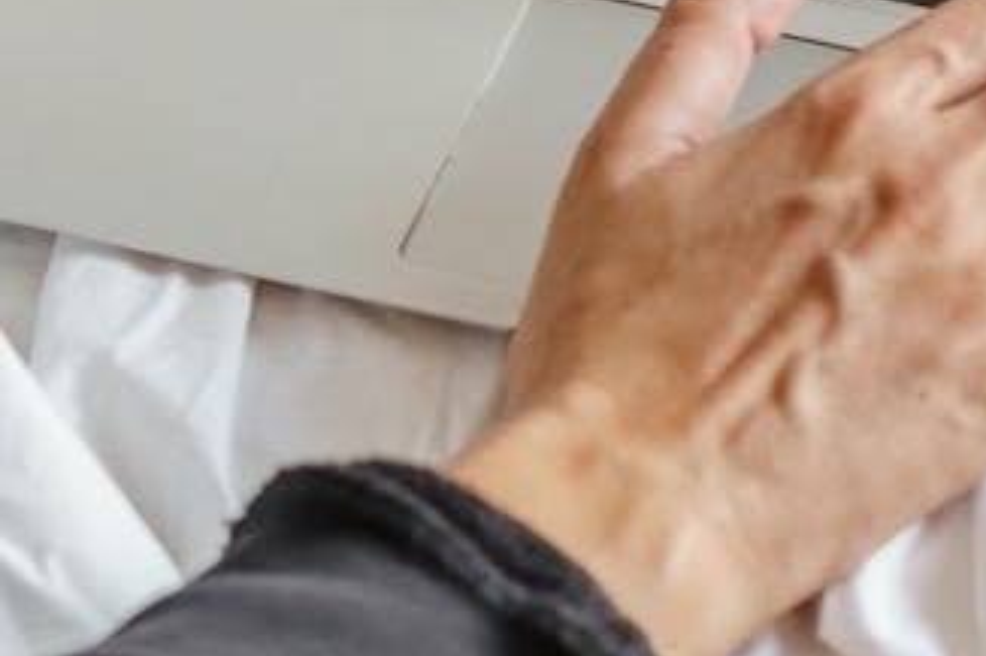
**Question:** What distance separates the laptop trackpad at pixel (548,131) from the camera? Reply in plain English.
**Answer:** The depth is 872mm.

